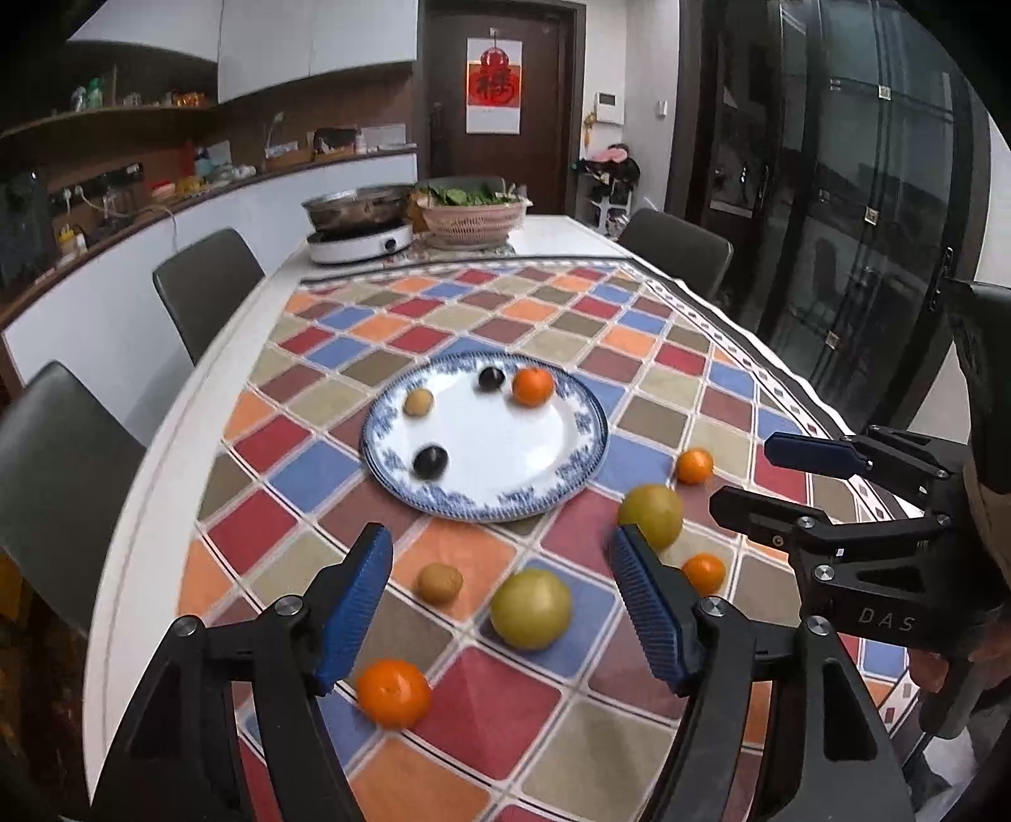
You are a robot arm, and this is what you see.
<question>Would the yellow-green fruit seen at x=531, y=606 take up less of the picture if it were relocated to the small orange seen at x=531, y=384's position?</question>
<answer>Yes</answer>
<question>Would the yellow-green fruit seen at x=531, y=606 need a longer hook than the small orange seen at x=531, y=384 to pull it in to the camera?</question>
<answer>No</answer>
